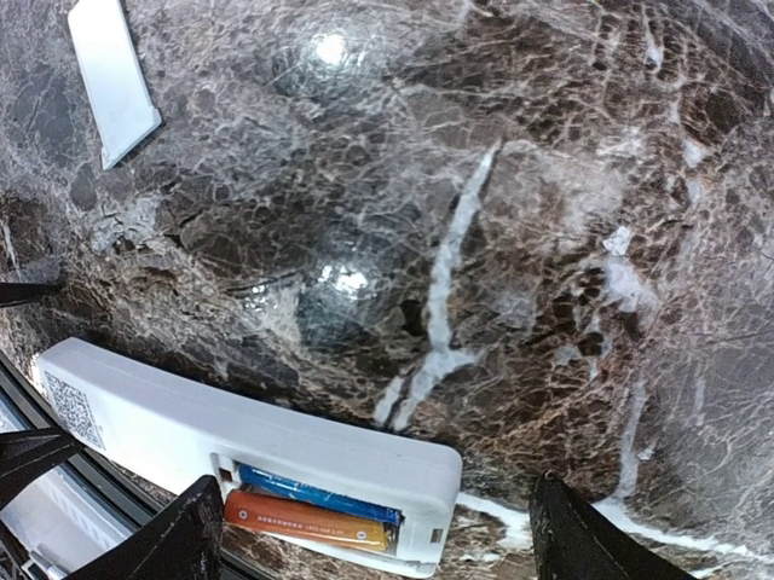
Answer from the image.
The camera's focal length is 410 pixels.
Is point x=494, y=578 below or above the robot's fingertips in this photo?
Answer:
below
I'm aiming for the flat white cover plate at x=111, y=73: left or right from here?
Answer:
left
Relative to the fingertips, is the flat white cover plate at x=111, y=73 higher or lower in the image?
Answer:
higher
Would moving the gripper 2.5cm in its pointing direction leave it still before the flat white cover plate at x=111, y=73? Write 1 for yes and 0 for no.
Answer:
1
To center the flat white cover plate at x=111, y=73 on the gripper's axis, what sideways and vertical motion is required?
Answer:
left by 7.8cm, up by 10.5cm
